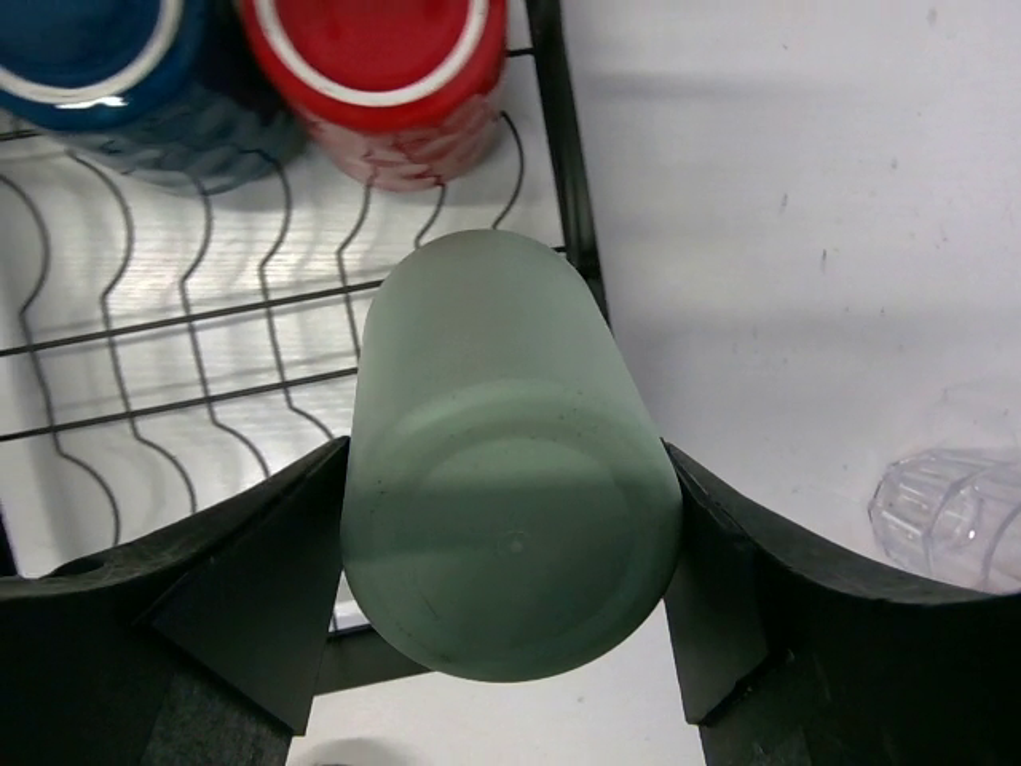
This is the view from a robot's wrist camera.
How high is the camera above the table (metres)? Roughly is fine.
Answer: 0.32 meters
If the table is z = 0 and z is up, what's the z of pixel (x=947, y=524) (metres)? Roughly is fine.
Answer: 0.06 meters
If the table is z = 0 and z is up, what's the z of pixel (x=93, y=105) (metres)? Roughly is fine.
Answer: 0.11 meters
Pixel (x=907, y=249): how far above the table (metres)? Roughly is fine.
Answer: 0.00 meters
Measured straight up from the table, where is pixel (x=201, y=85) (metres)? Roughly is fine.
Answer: 0.10 meters
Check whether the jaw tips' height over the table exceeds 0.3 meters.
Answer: Nope
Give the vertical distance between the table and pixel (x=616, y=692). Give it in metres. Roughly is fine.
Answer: 0.00 meters
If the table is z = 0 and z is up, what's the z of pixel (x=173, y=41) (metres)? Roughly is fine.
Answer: 0.11 meters
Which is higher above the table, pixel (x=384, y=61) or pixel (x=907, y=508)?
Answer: Pixel (x=384, y=61)
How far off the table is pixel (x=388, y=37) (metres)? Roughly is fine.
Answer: 0.11 meters
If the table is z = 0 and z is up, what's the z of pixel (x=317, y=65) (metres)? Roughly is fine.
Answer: 0.11 meters
